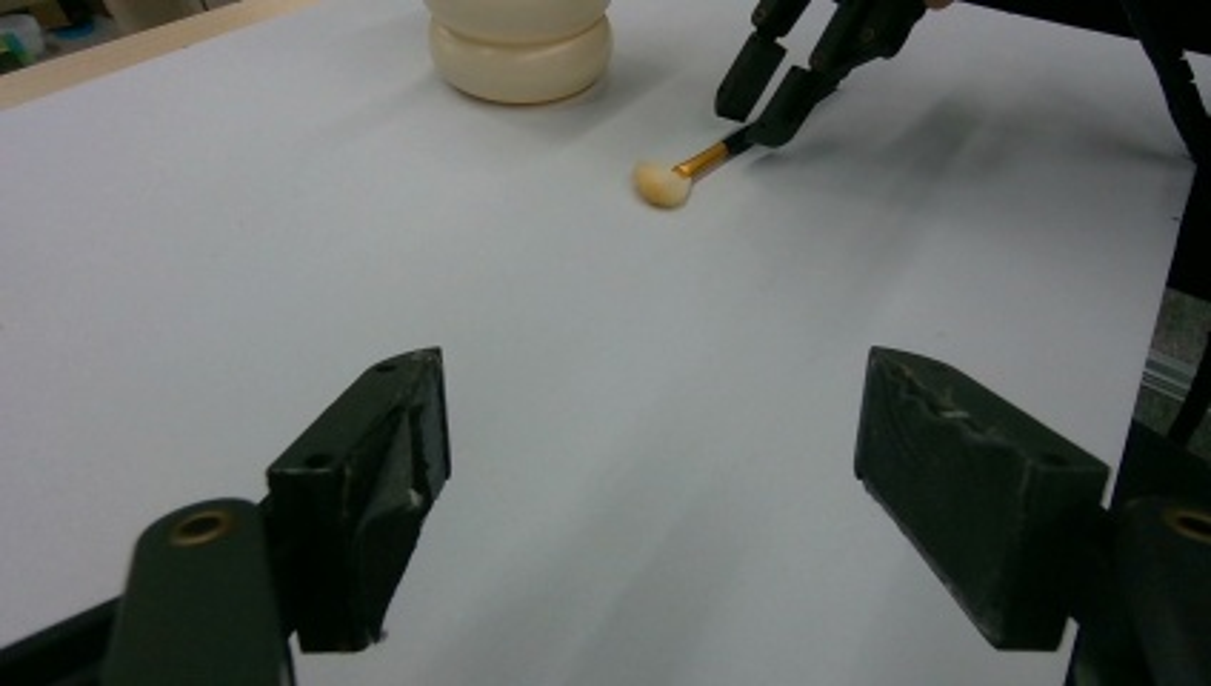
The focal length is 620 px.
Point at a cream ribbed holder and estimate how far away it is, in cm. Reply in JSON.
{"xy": [518, 50], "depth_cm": 31.2}
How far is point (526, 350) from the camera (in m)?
0.226
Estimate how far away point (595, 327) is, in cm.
23.6
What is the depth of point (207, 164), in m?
0.294
